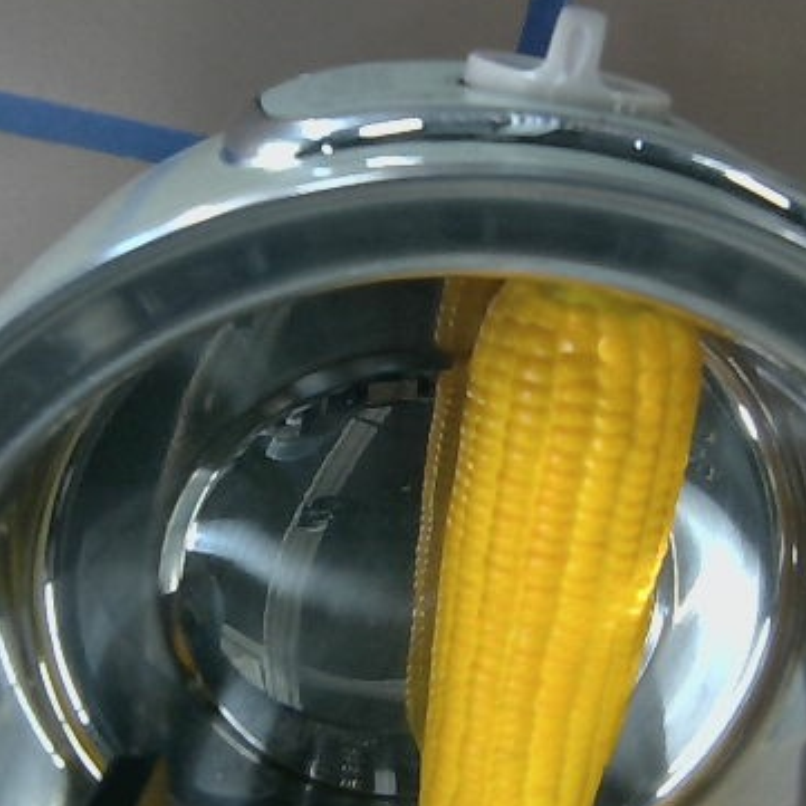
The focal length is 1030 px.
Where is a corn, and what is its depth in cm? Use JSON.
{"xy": [583, 376], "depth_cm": 19.2}
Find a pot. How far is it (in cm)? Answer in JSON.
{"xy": [206, 443], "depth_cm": 24.6}
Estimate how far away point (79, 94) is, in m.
0.264
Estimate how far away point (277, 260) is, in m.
0.151
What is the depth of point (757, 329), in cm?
16.1
